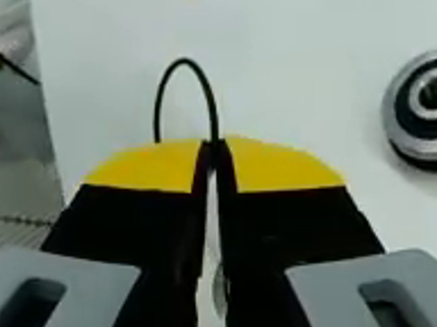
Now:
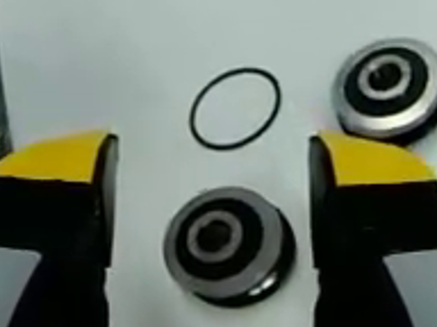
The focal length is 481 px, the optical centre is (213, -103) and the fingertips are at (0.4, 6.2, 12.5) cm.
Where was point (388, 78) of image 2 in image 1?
out of view
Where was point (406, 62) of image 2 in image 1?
out of view
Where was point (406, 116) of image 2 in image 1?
out of view
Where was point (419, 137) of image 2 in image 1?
out of view
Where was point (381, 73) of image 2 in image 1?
[432, 90]
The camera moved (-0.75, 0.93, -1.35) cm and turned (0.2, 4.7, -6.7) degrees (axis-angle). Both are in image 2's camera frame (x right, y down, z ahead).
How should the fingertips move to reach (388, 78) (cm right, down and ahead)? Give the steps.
Same point in image 1: out of view, so can't triangulate
Estimated depth: about 15.4 cm
Right of the camera: about 6.2 cm
Down from the camera: about 6.4 cm
From the fingertips = (right, down, depth) - fingertips = (6.2, 6.4, 15.4) - (0.4, 6.2, 12.5) = (5.8, 0.2, 2.9) cm
Would closing now pinch that exact spot? no
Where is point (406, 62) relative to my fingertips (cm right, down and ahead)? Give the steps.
Same point in image 1: out of view, so can't triangulate
Estimated depth: about 15.5 cm
Right of the camera: about 6.9 cm
Down from the camera: about 5.9 cm
From the fingertips = (right, down, depth) - fingertips = (6.9, 5.9, 15.5) - (0.4, 6.2, 12.5) = (6.5, -0.3, 3.0) cm
Would closing now pinch that exact spot? no
